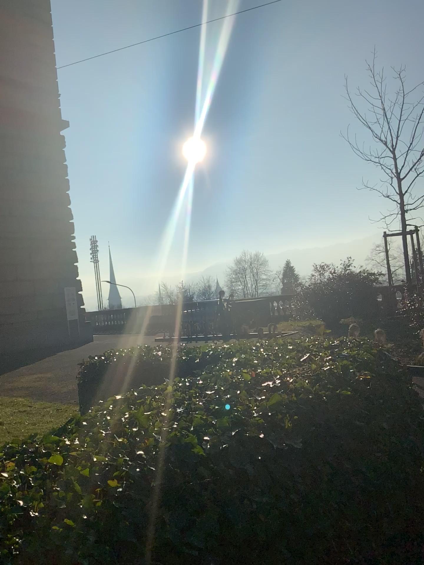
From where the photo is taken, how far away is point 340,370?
2.52 metres

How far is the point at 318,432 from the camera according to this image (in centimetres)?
195

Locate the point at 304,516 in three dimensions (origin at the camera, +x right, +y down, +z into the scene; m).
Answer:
(0.33, 0.84, 1.64)

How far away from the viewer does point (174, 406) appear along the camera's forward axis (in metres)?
1.91

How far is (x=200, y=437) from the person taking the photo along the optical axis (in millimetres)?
1611

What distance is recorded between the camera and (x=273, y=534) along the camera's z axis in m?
1.45

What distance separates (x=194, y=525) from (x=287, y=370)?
4.02 feet

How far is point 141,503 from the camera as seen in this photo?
122cm

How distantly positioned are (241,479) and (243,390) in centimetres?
58

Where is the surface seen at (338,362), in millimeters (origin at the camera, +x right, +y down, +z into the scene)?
(724, 489, 2680)

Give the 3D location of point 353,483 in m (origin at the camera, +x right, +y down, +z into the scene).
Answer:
(0.57, 0.83, 1.87)

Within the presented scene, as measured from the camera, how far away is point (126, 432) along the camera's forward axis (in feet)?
5.37

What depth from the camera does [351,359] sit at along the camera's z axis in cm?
278

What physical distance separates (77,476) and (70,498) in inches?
3.5

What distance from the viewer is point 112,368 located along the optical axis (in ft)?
15.0
